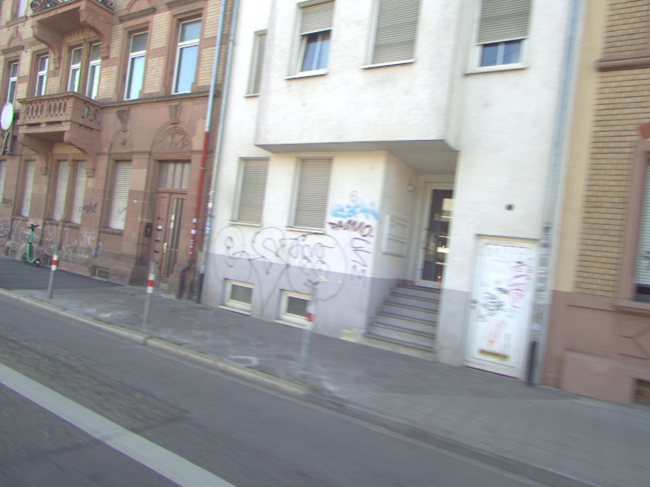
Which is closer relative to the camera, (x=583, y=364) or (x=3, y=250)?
(x=583, y=364)

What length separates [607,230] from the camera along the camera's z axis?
5934mm

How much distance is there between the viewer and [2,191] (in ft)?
53.8

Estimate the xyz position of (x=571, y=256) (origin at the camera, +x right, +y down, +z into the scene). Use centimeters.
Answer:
(359, 18, 613)

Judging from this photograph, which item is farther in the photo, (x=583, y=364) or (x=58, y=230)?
(x=58, y=230)

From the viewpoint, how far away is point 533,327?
6.27m

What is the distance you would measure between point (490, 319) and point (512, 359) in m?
0.67

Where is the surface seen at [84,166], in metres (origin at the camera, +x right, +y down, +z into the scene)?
(-7.52, -2.30, 13.66)

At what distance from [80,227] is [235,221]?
610cm

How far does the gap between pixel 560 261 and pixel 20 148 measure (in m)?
17.2

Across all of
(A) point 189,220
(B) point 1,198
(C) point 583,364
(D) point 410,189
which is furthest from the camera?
(B) point 1,198

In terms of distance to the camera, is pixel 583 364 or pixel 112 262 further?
pixel 112 262

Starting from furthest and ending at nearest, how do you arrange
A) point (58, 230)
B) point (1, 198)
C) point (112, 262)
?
point (1, 198) → point (58, 230) → point (112, 262)

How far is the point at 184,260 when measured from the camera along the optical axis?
10.5 m

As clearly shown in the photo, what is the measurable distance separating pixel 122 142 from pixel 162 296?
15.3ft

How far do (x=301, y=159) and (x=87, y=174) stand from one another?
301 inches

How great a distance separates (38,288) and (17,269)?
361cm

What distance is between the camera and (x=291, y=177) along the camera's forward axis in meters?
8.92

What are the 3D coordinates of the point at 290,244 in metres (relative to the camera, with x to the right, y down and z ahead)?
(-0.69, 0.03, 8.81)

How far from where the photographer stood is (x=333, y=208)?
8329mm

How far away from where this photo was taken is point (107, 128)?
1267 cm

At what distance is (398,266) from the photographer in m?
8.70

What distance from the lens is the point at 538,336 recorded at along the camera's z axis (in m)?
6.09
